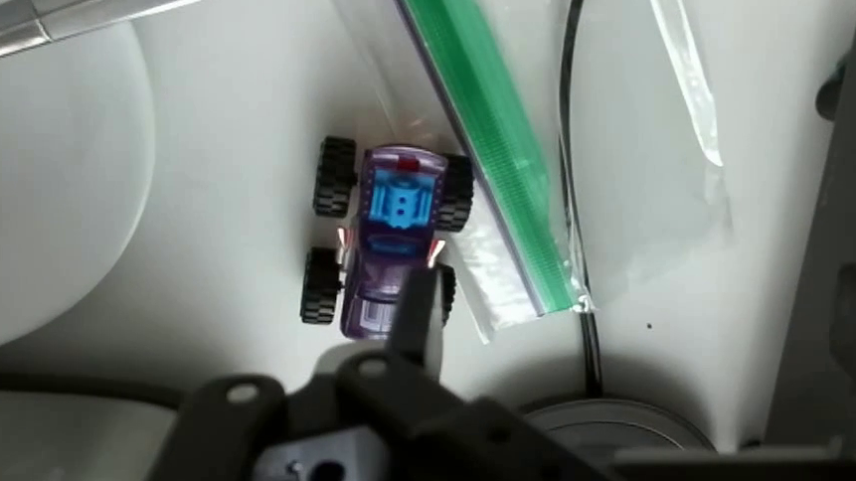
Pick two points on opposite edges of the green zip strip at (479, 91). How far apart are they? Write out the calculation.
Actual span ≈ 2.4 cm
Endpoints: (449, 105), (512, 78)
Apparent span = √((512 - 449)² + (105 - 78)²) = 69 px
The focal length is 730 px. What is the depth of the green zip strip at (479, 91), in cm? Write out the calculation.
Depth = focal length · actual span / apparent span = 730 · 2.4 / 69 = 25.4 cm
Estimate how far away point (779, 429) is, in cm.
30.8
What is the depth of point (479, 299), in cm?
28.1
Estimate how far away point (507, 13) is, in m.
0.250
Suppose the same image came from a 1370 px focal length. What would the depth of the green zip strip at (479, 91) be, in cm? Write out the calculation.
Depth = focal length · actual span / apparent span = 1370 · 2.4 / 69 = 47.7 cm
